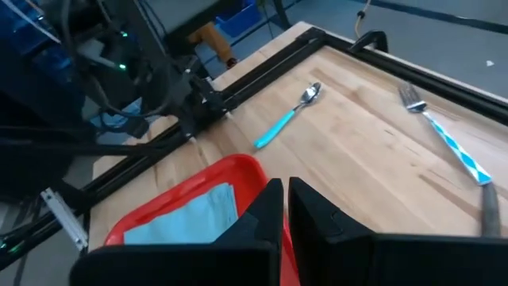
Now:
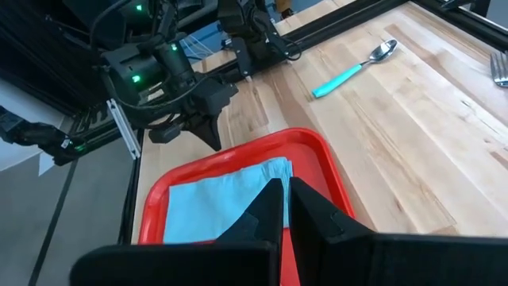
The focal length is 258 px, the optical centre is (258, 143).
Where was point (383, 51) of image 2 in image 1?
[310, 95]
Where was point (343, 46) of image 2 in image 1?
[276, 94]
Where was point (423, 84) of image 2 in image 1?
[351, 120]
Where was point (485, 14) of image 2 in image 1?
[387, 50]
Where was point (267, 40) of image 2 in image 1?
[204, 101]
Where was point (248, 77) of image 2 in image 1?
[191, 138]
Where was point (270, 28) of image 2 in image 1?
[205, 89]
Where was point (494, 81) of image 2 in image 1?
[407, 108]
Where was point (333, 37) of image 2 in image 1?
[266, 87]
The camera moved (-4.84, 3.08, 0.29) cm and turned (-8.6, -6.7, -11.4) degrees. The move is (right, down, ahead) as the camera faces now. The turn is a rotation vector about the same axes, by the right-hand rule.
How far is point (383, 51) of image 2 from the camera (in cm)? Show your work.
In image 1: (310, 95)
Lens distortion: small
Corrected for the turn = (310, 95) rotated by (8.6, 6.7, 11.4) degrees = (358, 67)
Disparity in x = 358 - 383 = -25 px
Pixels from centre = 358 - 258 = 100 px
Depth = (focal length * move right - pixels from centre * move ahead) / disparity = (258 * (-4.84) - 100 * 0.29) / (-25) = (-1248.72 - 29) / (-25) = -1277.72 / (-25) = 51.1 cm
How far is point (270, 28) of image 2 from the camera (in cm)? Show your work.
In image 1: (205, 89)
Lens distortion: small
Corrected for the turn = (205, 89) rotated by (8.6, 6.7, 11.4) degrees = (250, 41)
Disparity in x = 250 - 270 = -20 px
Pixels from centre = 250 - 258 = -8 px
Depth = (focal length * move right - pixels from centre * move ahead) / disparity = (258 * (-4.84) - (-8) * 0.29) / (-20) = (-1248.72 - (-2.32)) / (-20) = -1246.4 / (-20) = 62.3 cm
